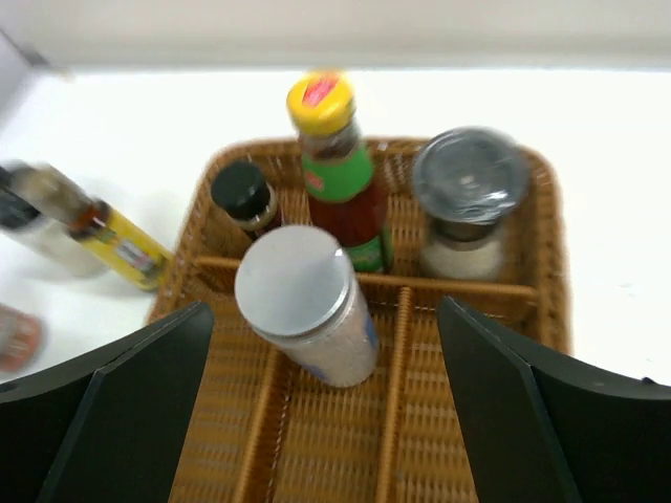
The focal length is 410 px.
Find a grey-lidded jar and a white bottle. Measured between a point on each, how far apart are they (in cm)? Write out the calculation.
Grey-lidded jar: pixel (472, 173), depth: about 22.8 cm
White bottle: pixel (43, 235), depth: about 35.3 cm
Difference in the image plane: about 33.0 cm
Depth difference = 35.3 - 22.8 = 12.5 cm
Distance = sqrt(difference in the image plane^2 + depth difference^2) = sqrt(33.0^2 + 12.5^2) = 35.3 cm
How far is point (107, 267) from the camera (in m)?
0.42
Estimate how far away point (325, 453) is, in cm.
29.9
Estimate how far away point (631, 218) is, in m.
0.35
